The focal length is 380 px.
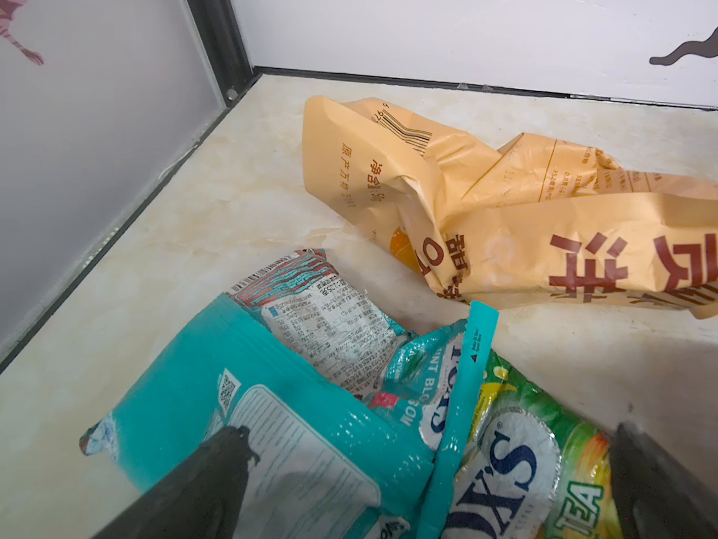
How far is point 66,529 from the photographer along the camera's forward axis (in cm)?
18.2

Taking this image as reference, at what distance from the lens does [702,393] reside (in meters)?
0.167

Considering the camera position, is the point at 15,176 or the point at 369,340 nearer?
the point at 369,340

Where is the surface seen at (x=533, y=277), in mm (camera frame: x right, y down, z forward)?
(69, 3, 139)

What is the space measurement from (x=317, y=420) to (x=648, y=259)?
0.127 metres

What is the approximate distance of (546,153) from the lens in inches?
6.71

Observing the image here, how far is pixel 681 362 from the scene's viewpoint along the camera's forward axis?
6.98 inches

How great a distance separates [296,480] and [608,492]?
0.368 ft

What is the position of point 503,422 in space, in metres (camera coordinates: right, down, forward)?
(0.064, 0.062, 0.160)

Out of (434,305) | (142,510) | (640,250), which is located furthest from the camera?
(434,305)

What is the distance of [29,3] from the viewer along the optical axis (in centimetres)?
27.5

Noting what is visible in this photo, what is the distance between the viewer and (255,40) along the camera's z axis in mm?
432

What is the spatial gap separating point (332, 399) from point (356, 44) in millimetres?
383

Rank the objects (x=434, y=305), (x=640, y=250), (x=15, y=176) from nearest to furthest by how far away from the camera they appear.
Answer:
(x=640, y=250) → (x=434, y=305) → (x=15, y=176)

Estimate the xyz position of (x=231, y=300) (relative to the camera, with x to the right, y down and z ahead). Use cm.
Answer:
(-5.4, 1.2, 17.9)

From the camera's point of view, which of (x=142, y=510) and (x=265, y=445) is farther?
(x=265, y=445)

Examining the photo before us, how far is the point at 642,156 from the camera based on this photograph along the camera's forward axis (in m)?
0.276

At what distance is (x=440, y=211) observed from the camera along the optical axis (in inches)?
6.81

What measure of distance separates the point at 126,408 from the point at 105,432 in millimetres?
11

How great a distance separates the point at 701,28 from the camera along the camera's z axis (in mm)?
300

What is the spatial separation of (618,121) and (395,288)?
0.275 meters

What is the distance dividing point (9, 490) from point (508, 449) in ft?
0.692

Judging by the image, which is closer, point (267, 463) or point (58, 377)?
point (267, 463)
